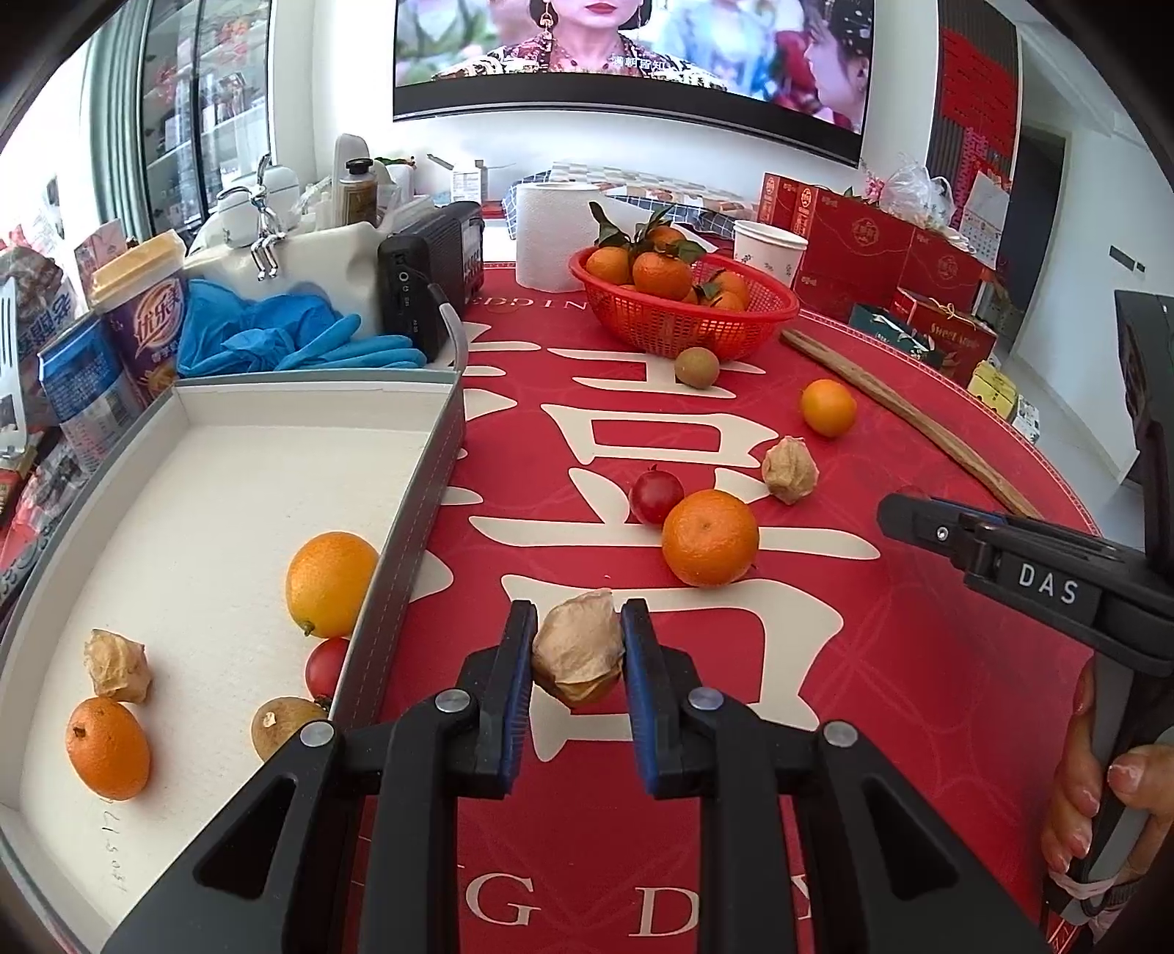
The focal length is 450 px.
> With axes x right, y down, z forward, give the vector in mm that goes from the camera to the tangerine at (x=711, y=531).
(46, 10, 149)
